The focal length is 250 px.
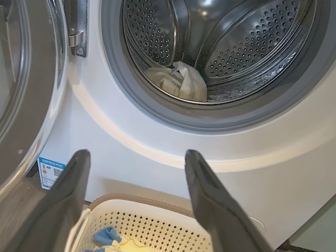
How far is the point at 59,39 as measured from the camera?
212mm

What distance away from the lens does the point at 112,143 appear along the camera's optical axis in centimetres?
46.8

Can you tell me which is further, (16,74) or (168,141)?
(168,141)

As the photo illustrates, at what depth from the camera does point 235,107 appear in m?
0.43

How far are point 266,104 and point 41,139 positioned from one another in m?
0.33

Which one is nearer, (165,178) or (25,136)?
(25,136)

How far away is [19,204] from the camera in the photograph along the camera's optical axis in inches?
23.10

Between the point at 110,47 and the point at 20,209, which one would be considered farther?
the point at 20,209

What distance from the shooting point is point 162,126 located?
0.45 meters

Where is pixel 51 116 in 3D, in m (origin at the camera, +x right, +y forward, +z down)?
(-0.122, 0.247, -0.010)

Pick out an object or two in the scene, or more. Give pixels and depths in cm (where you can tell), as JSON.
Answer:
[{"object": "basket", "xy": [165, 243], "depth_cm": 54.6}, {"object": "steel drum", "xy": [219, 23]}]

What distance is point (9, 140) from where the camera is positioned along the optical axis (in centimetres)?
25.9

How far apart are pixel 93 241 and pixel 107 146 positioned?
20.6 cm

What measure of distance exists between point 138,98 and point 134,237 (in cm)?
32.6

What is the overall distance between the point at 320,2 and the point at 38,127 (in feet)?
1.22

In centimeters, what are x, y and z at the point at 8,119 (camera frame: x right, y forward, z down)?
(-18.7, 26.8, -0.8)

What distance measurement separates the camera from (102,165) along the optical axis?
0.51 meters

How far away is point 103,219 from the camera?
505mm
